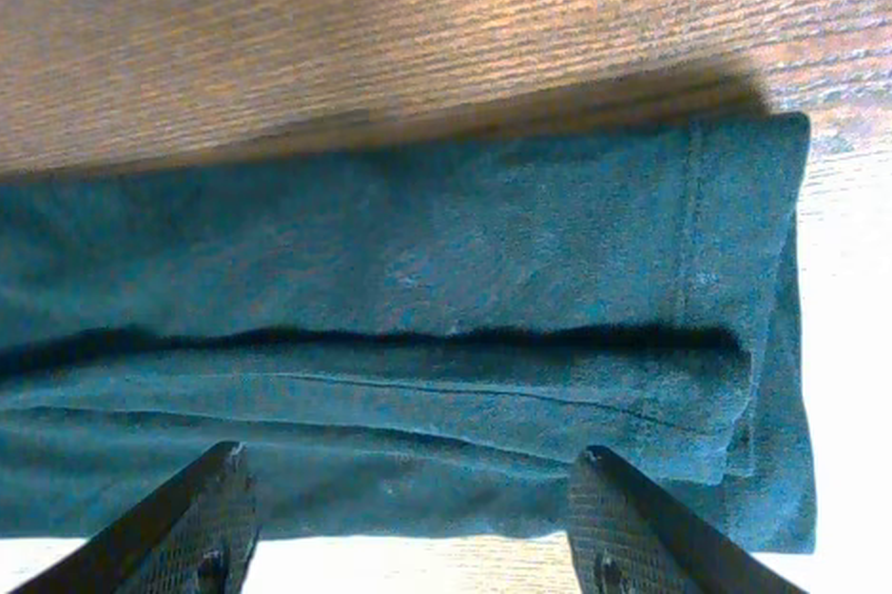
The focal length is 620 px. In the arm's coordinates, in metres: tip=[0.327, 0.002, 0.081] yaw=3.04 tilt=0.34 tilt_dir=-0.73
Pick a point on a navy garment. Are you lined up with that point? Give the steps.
Navy garment: at (425, 315)
Spot straight below the gripper: (488, 319)
Offset right in the image ≈ -0.017 m
Offset up in the image ≈ -0.001 m
Image right, in the arm's axes = (cos(yaw), sin(yaw)) = (cos(3.04), sin(3.04)) = (-0.995, 0.101)
Image up, in the arm's axes = (-sin(yaw), cos(yaw)) = (-0.101, -0.995)
Move = offset right × image right + offset up × image up = -0.017 × (-0.995, 0.101) + (-0.001) × (-0.101, -0.995) = (0.017, -0.001) m
New position = tip + move = (0.327, 0.002) + (0.017, -0.001) = (0.344, 0.001) m
Distance to move = √(0.017² + (-0.001)²) = 0.017 m
Lined up (within 0.02 m)? 0.017 < 0.02, so yes
